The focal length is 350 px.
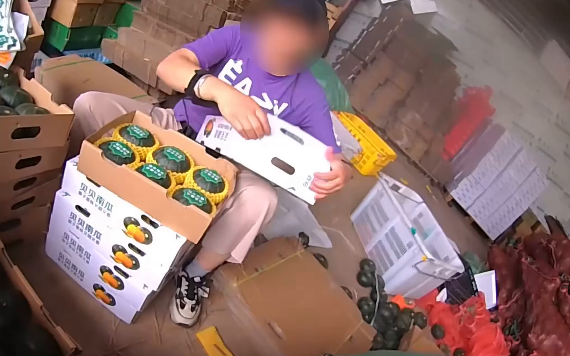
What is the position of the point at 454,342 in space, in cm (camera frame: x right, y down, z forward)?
(103.9, 89.0, 167.5)

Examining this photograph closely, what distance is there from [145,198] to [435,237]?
182.3 cm

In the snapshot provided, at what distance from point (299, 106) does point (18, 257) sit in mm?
955

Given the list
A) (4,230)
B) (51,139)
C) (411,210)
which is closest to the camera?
(51,139)

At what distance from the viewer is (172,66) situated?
785mm

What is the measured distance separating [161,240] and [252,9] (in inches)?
26.32

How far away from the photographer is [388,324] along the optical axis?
1.454 m

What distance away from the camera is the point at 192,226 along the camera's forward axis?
28.04 inches

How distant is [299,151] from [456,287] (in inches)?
62.52

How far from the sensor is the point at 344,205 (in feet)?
6.930

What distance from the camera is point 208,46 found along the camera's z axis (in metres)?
0.880

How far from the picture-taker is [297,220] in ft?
5.368

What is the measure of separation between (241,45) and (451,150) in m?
4.077

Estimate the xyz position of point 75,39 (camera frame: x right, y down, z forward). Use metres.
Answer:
(-1.085, -0.807, 1.532)

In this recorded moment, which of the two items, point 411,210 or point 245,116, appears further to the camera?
point 411,210

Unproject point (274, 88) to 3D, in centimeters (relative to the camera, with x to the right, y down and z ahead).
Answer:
(-2.3, -26.3, 99.1)

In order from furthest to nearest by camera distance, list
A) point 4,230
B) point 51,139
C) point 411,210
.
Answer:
point 411,210 > point 4,230 > point 51,139

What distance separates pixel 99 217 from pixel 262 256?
65.8 centimetres

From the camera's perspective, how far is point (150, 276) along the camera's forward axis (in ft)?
2.480

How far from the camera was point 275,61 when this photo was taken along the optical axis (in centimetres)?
92.9

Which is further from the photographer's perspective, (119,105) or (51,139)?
(119,105)

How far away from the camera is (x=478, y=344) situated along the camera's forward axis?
1.633 metres

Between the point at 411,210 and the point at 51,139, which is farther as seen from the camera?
the point at 411,210
